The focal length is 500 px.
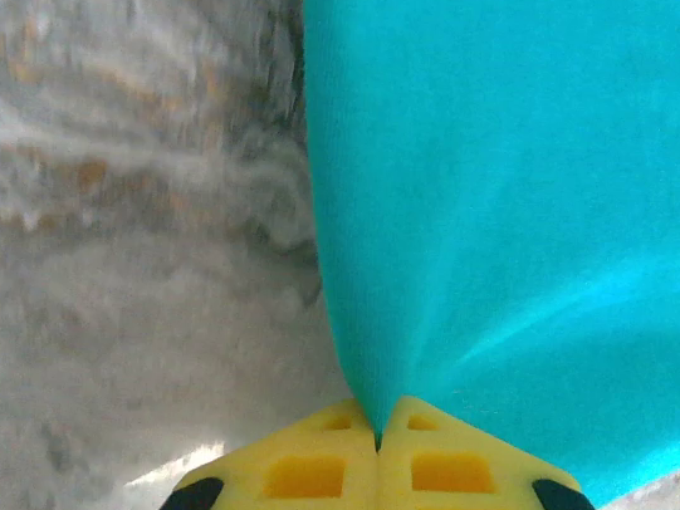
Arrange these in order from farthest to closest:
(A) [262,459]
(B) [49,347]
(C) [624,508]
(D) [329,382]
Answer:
(C) [624,508]
(D) [329,382]
(B) [49,347]
(A) [262,459]

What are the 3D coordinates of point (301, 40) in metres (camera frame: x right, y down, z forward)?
(-0.008, -0.046, 0.105)

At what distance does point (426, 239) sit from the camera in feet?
0.379

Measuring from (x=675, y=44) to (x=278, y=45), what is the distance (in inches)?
4.58

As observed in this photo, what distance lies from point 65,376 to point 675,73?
0.567ft

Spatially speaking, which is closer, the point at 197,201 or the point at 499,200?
the point at 197,201

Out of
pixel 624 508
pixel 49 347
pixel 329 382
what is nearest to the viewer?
pixel 49 347

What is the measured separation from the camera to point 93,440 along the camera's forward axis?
9.8cm

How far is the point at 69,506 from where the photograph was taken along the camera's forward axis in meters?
0.098

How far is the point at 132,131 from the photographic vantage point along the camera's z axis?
0.307ft

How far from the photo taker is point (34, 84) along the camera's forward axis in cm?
8.6

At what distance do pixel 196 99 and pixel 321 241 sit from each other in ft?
0.124

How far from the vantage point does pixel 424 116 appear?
113mm

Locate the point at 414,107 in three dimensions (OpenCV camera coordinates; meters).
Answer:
(0.017, -0.034, 0.112)

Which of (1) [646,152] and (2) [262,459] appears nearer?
(2) [262,459]

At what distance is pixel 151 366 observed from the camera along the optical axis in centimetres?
10.1

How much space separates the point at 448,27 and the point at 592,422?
115mm

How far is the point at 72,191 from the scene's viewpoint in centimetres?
9.1

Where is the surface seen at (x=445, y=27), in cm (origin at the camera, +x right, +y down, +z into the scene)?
(2.5, -5.3, 11.2)

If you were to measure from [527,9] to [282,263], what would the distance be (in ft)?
0.286

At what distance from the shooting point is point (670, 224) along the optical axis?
14.4 cm
